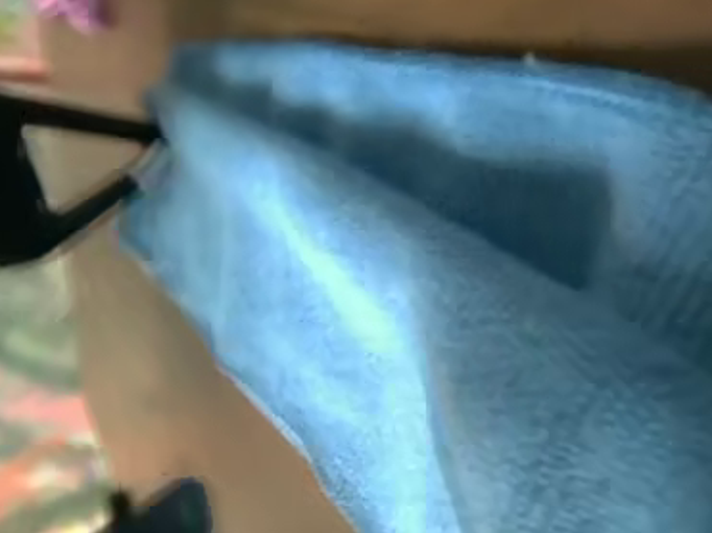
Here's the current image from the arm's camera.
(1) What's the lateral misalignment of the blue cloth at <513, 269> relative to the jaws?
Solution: Should be 1.4 cm right.
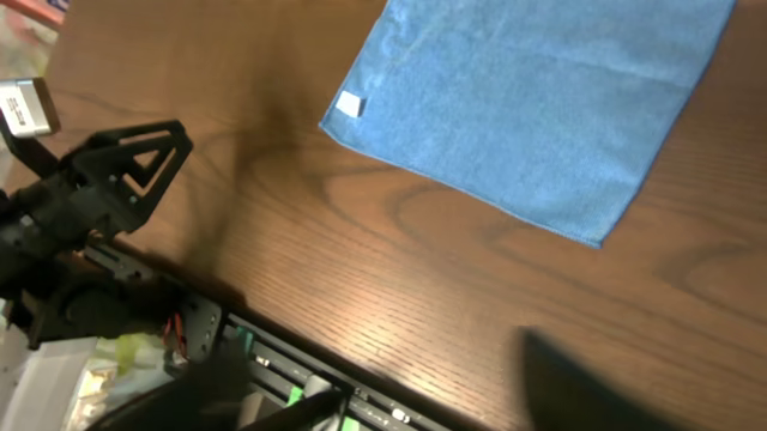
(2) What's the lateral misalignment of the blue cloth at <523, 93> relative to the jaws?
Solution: Should be 12.8 cm right.
